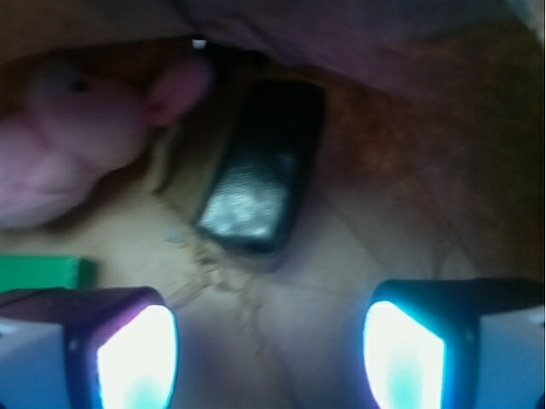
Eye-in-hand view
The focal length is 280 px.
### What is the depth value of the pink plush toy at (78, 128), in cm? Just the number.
8.7

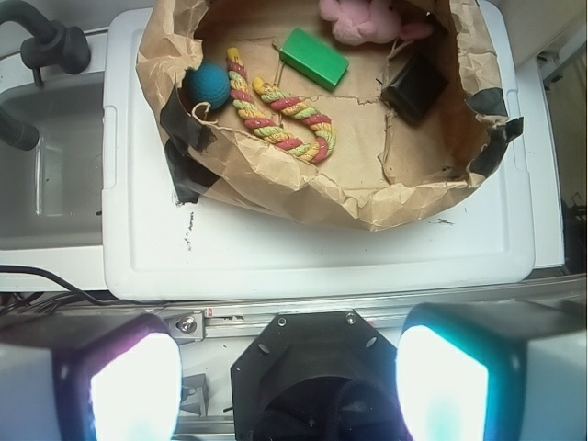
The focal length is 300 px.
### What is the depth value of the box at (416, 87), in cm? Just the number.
27.1

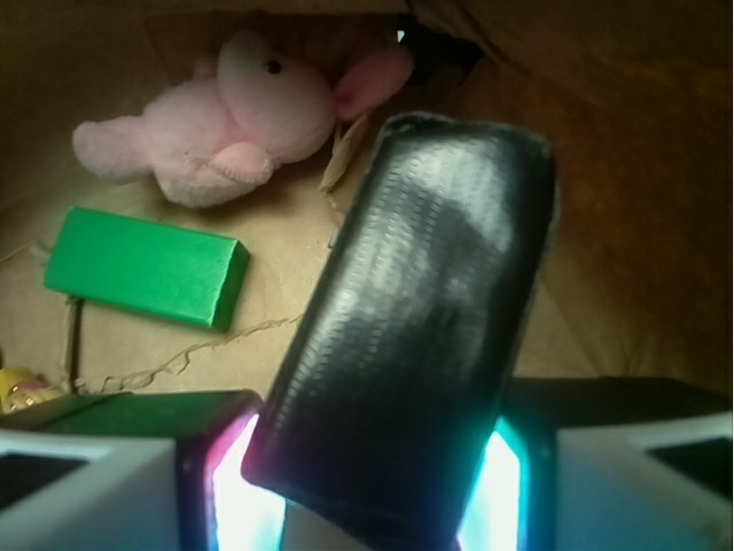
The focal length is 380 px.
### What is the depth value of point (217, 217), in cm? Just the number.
13.9

